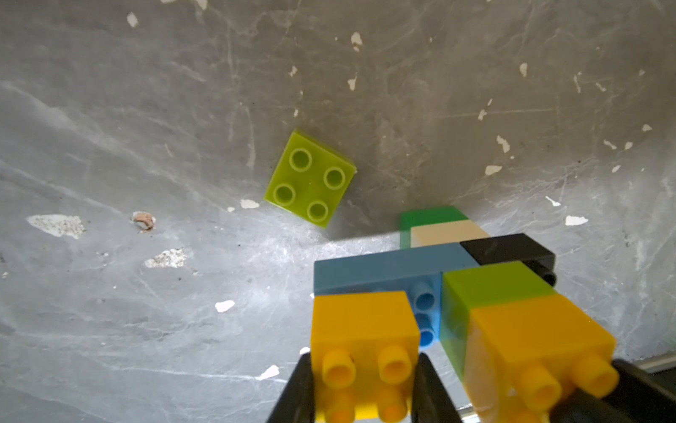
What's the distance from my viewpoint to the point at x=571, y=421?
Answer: 7.0 centimeters.
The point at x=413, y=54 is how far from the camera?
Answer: 13.1 centimeters.
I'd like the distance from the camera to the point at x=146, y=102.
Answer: 13.0 centimeters.
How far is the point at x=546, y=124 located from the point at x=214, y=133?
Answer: 17.2 centimeters.
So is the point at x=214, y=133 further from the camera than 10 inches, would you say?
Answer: Nope.
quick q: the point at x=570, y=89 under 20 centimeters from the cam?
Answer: Yep.
